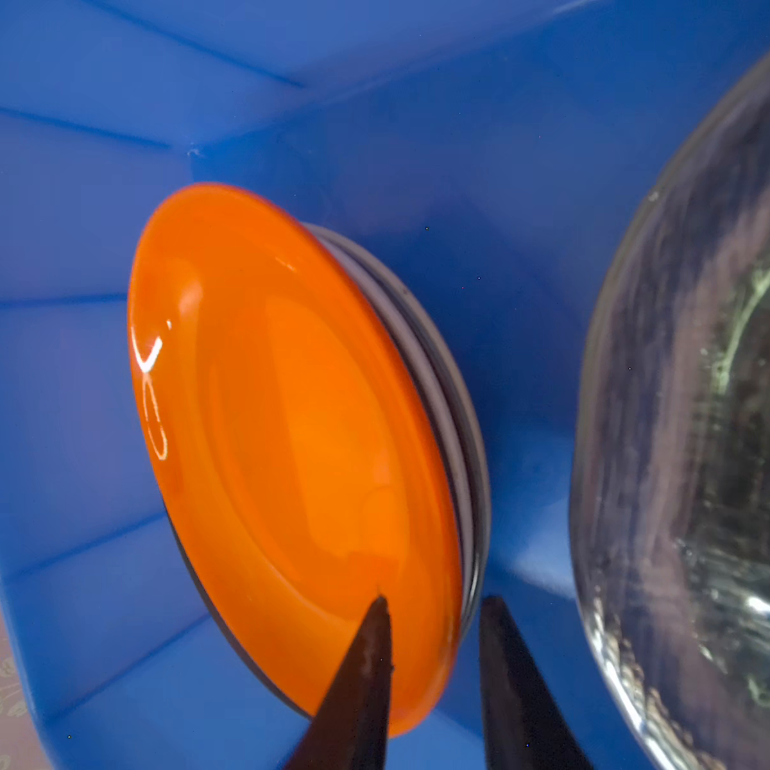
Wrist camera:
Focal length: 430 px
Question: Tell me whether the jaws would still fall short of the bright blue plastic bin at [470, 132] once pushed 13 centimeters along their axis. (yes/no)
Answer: no

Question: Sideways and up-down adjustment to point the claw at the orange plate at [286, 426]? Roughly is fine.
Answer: I'd say 5 centimeters left and 0 centimeters up.

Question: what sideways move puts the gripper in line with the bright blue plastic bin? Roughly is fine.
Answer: That's 1 centimeter right.

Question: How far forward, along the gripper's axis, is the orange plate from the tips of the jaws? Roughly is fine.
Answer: About 7 centimeters.

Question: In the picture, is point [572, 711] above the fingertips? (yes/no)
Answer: No.

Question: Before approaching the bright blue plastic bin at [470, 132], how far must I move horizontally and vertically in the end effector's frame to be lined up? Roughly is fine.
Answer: You'd move 1 centimeter right and 9 centimeters up.

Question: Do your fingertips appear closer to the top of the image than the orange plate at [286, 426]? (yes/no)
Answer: No.

